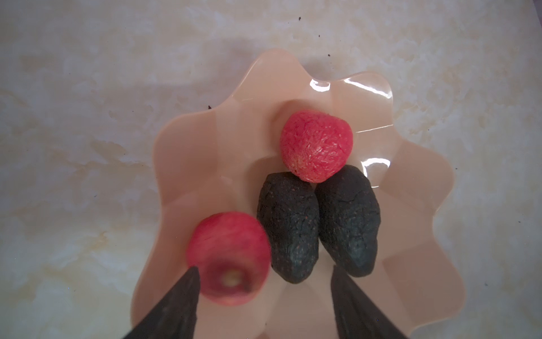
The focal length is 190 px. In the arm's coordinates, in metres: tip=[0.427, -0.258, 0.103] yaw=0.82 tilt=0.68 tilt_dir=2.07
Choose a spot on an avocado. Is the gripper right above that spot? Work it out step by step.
Avocado: pixel (286, 214)
Going straight down, the gripper lands at: (254, 266)
Offset right in the image ≈ 0.029 m
Offset up in the image ≈ 0.027 m
Image right, in the arm's axes = (cos(yaw), sin(yaw)) = (cos(0.82), sin(0.82)) = (0.682, 0.731)
Image up, in the arm's axes = (-sin(yaw), cos(yaw)) = (-0.731, 0.682)
Move = offset right × image right + offset up × image up = 0.029 × (0.682, 0.731) + 0.027 × (-0.731, 0.682) = (0.000, 0.040) m
Target = tip + move = (0.427, -0.258) + (0.000, 0.040) = (0.427, -0.218) m
Distance to move = √(0.000² + 0.040²) = 0.040 m
Lined up (within 0.02 m)? 0.040 ≥ 0.02, so no
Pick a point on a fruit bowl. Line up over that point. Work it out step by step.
Fruit bowl: pixel (217, 153)
Going straight down, the gripper lands at: (254, 266)
Offset right in the image ≈ -0.023 m
Offset up in the image ≈ 0.072 m
Image right, in the arm's axes = (cos(yaw), sin(yaw)) = (cos(0.82), sin(0.82)) = (0.682, 0.731)
Image up, in the arm's axes = (-sin(yaw), cos(yaw)) = (-0.731, 0.682)
Move = offset right × image right + offset up × image up = -0.023 × (0.682, 0.731) + 0.072 × (-0.731, 0.682) = (-0.068, 0.032) m
Target = tip + move = (0.427, -0.258) + (-0.068, 0.032) = (0.359, -0.226) m
Distance to move = √((-0.068)² + 0.032²) = 0.075 m
Already lined up (within 0.02 m)? 0.075 ≥ 0.02, so no
